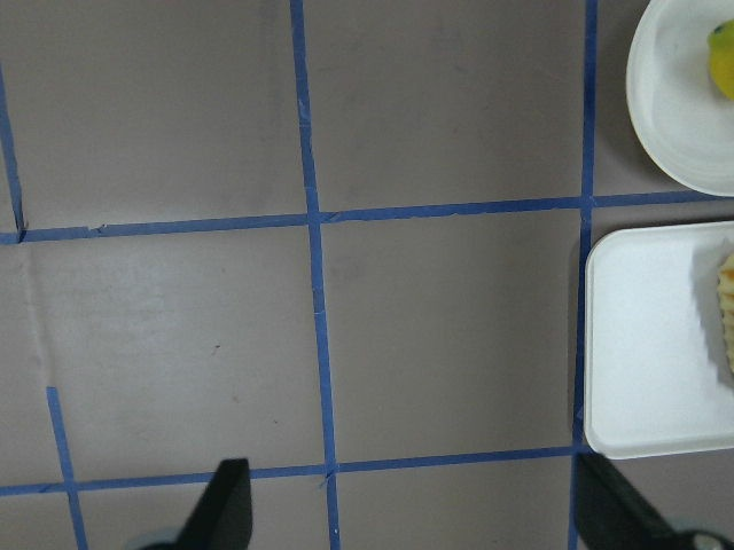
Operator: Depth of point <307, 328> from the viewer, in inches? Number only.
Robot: 18.8
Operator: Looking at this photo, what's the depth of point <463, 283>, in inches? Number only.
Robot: 18.7
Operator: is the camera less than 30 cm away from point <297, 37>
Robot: No.
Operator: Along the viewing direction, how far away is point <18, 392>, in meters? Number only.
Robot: 0.478
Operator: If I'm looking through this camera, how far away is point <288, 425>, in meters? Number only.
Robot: 0.497
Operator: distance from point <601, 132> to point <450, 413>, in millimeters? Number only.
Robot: 284
